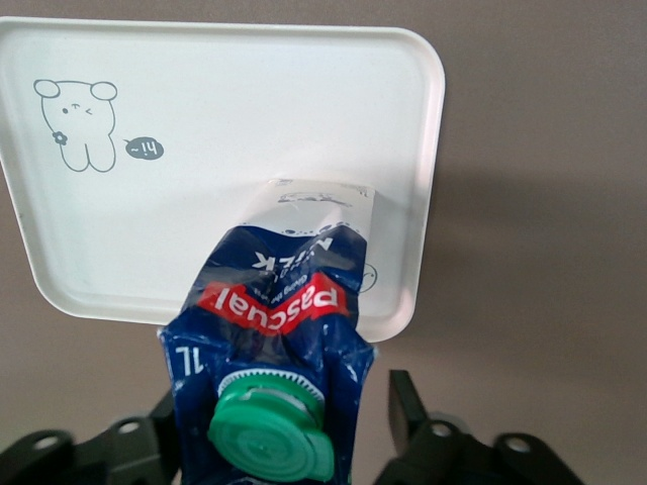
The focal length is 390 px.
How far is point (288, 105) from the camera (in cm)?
26.0
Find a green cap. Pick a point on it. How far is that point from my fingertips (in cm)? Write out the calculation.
Where the fingertips would meet: at (300, 386), depth ≈ 16.4 cm
Green cap: at (266, 431), depth ≈ 10.2 cm
Forward = object depth - fingertip depth = 10.2 - 16.4 = -6.2 cm
Right of the fingertips ≈ -0.5 cm
Down from the fingertips ≈ -1.0 cm
Total distance = sqrt(forward^2 + right^2 + down^2) = sqrt((-6.2)^2 + (-0.5)^2 + (-1.0)^2) = 6.3 cm
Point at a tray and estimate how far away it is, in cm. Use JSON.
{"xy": [145, 130], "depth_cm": 27.6}
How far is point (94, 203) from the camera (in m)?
0.302
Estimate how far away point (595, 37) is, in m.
0.230
